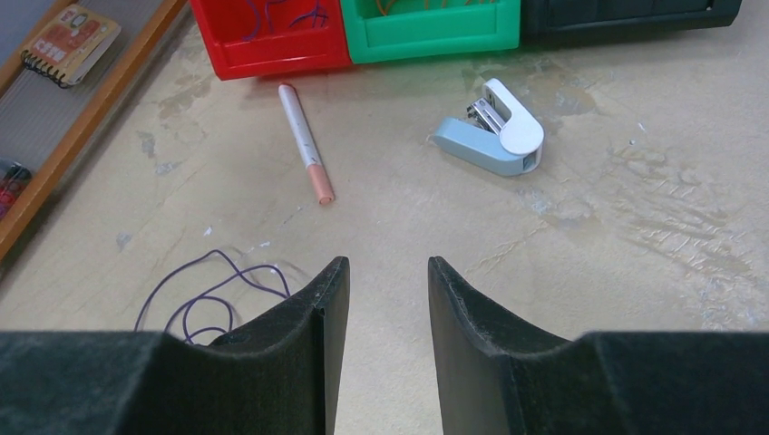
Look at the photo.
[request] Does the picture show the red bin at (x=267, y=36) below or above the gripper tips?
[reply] above
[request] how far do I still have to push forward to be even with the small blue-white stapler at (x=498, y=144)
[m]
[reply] 0.109 meters
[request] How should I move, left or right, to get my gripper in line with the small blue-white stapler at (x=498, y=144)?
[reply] right
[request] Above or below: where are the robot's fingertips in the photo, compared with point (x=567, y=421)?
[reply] above
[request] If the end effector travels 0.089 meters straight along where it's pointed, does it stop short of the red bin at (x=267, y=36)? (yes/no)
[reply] yes
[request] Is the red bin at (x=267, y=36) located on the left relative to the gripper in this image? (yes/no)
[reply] yes
